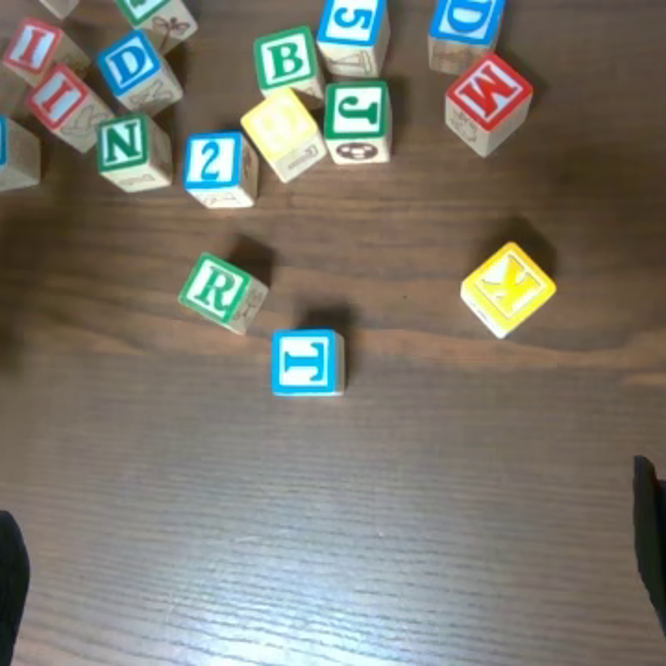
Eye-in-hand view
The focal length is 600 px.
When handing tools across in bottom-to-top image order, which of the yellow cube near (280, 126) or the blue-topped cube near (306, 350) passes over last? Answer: the yellow cube
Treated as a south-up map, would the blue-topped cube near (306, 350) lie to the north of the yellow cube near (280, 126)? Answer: yes
